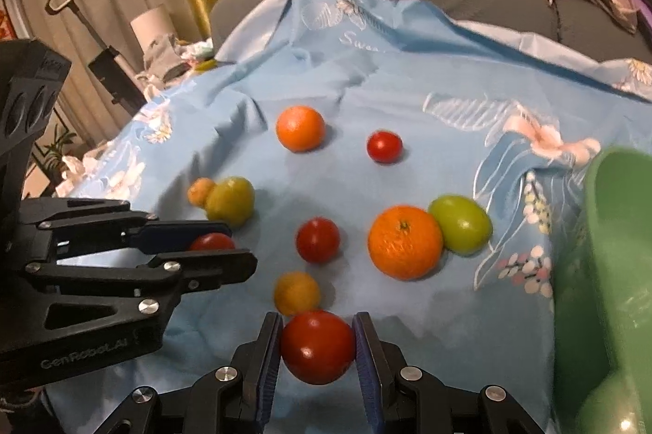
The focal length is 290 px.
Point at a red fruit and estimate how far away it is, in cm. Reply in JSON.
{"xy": [384, 147], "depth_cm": 21.2}
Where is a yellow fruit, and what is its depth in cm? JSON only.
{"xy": [297, 293], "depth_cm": 14.8}
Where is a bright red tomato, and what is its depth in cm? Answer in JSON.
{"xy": [317, 342], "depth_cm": 10.3}
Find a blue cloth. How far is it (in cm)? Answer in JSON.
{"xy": [498, 126], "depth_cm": 19.8}
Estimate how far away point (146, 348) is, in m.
0.08
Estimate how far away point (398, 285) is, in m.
0.16
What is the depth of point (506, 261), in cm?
13.5
